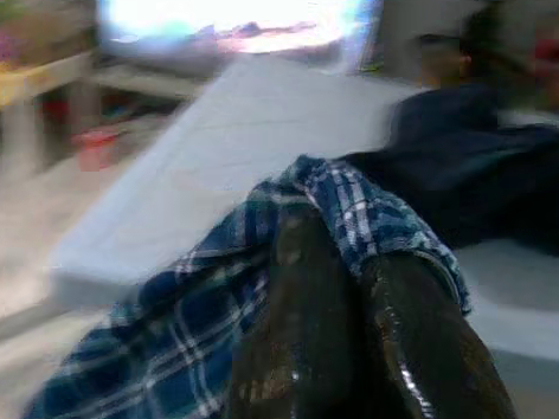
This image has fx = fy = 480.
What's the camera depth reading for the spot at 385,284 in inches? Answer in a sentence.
The spot at 385,284 sits about 2.5 inches away.
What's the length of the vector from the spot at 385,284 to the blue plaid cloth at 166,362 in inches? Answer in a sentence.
I get 2.9 inches.
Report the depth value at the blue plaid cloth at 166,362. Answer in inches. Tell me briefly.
4.7 inches from the camera.
